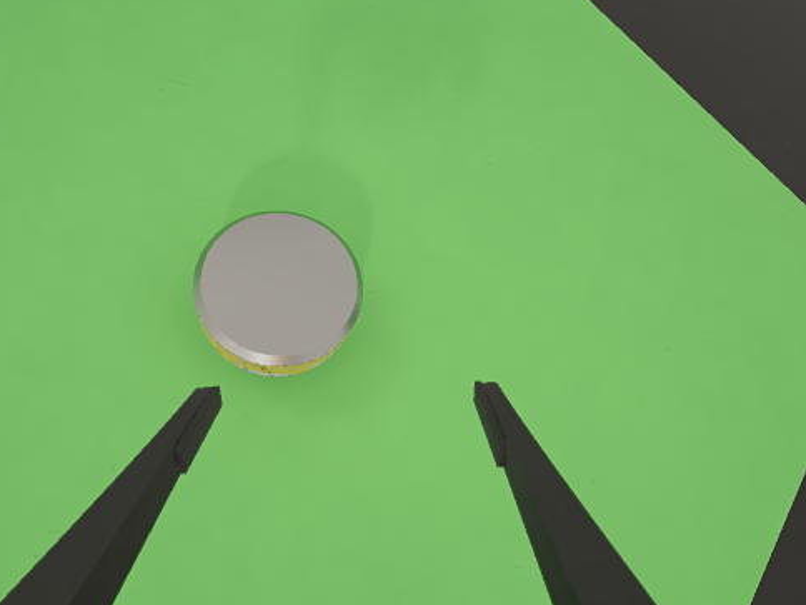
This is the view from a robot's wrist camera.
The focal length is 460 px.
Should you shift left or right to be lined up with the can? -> left
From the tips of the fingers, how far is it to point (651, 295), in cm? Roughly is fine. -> 28
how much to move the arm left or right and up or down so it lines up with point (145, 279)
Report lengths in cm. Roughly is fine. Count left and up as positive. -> 11, 1
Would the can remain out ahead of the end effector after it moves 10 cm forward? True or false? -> false
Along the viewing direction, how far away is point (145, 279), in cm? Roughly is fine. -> 25
